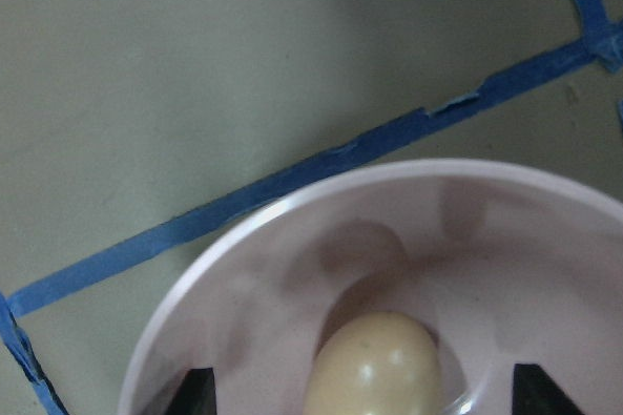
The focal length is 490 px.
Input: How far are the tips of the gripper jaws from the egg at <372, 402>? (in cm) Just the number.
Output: 1.6
